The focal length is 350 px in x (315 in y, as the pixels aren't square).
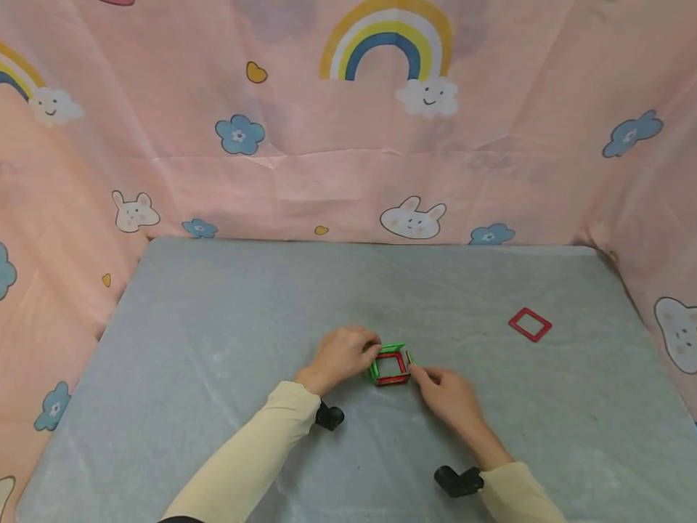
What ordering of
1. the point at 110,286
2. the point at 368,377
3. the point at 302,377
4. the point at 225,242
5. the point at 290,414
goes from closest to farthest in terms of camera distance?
the point at 290,414
the point at 302,377
the point at 368,377
the point at 110,286
the point at 225,242

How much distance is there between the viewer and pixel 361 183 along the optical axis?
66.2cm

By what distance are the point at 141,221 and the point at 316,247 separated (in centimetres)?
41.1

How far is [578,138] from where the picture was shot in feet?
1.956

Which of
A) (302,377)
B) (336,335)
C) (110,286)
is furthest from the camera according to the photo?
(110,286)

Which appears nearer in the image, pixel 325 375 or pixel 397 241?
pixel 325 375

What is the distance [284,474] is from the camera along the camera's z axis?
20.43 inches

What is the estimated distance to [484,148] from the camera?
61.2 centimetres

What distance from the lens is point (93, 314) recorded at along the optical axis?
2.050 ft

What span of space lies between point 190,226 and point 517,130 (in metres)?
0.662

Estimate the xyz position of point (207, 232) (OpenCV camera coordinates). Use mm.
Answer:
(-324, -73, 777)

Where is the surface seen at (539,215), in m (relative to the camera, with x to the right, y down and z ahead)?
(0.370, -0.099, 0.729)

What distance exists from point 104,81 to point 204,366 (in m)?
0.555

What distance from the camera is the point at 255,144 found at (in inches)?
23.98

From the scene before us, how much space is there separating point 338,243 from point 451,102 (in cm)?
37.0

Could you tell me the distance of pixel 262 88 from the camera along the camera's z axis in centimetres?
53.6

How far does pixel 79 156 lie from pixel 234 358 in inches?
19.18

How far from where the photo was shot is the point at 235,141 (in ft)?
1.982

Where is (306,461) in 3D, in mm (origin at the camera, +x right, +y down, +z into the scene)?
(-65, 336, 529)

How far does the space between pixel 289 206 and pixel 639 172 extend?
1.961 ft

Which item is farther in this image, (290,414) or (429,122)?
(429,122)

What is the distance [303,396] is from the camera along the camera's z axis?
0.456 meters

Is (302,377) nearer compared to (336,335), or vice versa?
(302,377)
